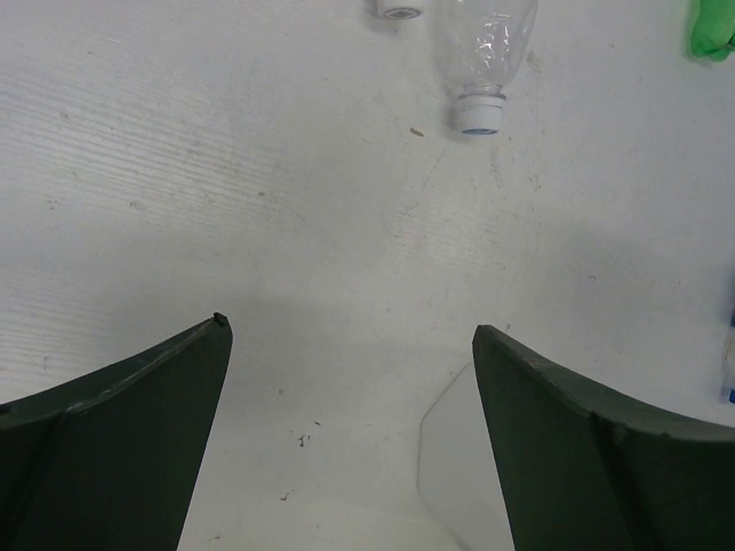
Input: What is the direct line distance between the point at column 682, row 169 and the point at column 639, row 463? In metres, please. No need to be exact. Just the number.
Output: 0.54
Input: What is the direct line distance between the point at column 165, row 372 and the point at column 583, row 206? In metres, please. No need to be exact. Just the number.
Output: 0.41
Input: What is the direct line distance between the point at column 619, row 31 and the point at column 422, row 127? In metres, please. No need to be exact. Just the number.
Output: 0.24
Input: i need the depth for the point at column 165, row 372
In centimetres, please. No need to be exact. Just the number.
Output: 10
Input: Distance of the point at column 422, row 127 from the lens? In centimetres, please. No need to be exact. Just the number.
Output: 33
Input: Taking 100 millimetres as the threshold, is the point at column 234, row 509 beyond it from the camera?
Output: yep
